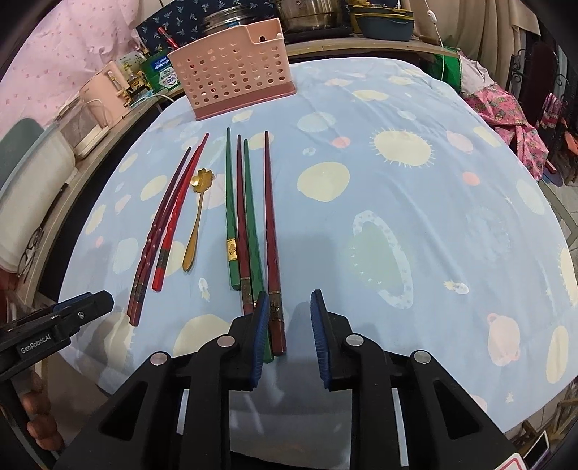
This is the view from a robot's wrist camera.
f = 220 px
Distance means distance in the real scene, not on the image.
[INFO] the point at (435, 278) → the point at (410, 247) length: 28mm
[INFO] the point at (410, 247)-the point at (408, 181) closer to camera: The point at (410, 247)
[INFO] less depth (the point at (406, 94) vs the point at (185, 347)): The point at (185, 347)
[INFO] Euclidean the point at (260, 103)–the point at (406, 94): 236mm
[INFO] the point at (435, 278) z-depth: 123mm
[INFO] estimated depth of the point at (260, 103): 317mm
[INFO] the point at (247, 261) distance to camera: 155mm
